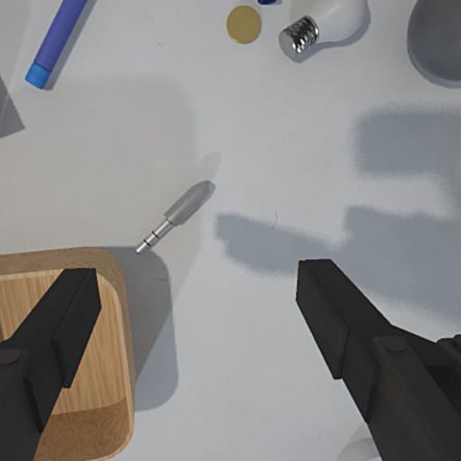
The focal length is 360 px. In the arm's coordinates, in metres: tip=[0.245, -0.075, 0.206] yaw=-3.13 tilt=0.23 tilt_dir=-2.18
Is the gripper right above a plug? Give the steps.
Plug: pixel (176, 214)
Spot straight below the gripper: (171, 225)
Offset right in the image ≈ 0.003 m
Offset up in the image ≈ 0.008 m
Image right, in the arm's axes = (cos(yaw), sin(yaw)) = (cos(-3.13), sin(-3.13)) = (-1.000, -0.012)
Image up, in the arm's axes = (-sin(yaw), cos(yaw)) = (0.012, -1.000)
Move = offset right × image right + offset up × image up = 0.003 × (-1.000, -0.012) + 0.008 × (0.012, -1.000) = (-0.003, -0.008) m
Target = tip + move = (0.245, -0.075) + (-0.003, -0.008) = (0.242, -0.083) m
Length of the move = √((-0.003)² + (-0.008)²) = 0.009 m
Lined up (within 0.02 m)? 0.009 < 0.02, so yes
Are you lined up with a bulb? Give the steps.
Bulb: pixel (323, 24)
Spot straight below the gripper: (171, 225)
Offset right in the image ≈ 0.091 m
Offset up in the image ≈ 0.114 m
Image right, in the arm's axes = (cos(yaw), sin(yaw)) = (cos(-3.13), sin(-3.13)) = (-1.000, -0.012)
Image up, in the arm's axes = (-sin(yaw), cos(yaw)) = (0.012, -1.000)
Move = offset right × image right + offset up × image up = 0.091 × (-1.000, -0.012) + 0.114 × (0.012, -1.000) = (-0.090, -0.115) m
Target = tip + move = (0.245, -0.075) + (-0.090, -0.115) = (0.155, -0.190) m
Length of the move = √((-0.090)² + (-0.115)²) = 0.146 m
Lined up (within 0.02 m)? 0.146 ≥ 0.02, so no
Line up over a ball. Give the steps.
Ball: pixel (454, 38)
Spot straight below the gripper: (171, 225)
Offset right in the image ≈ 0.153 m
Offset up in the image ≈ 0.099 m
Image right, in the arm's axes = (cos(yaw), sin(yaw)) = (cos(-3.13), sin(-3.13)) = (-1.000, -0.012)
Image up, in the arm's axes = (-sin(yaw), cos(yaw)) = (0.012, -1.000)
Move = offset right × image right + offset up × image up = 0.153 × (-1.000, -0.012) + 0.099 × (0.012, -1.000) = (-0.152, -0.101) m
Target = tip + move = (0.245, -0.075) + (-0.152, -0.101) = (0.093, -0.176) m
Length of the move = √((-0.152)² + (-0.101)²) = 0.182 m
Lined up before moving (within 0.02 m)? 0.182 ≥ 0.02, so no
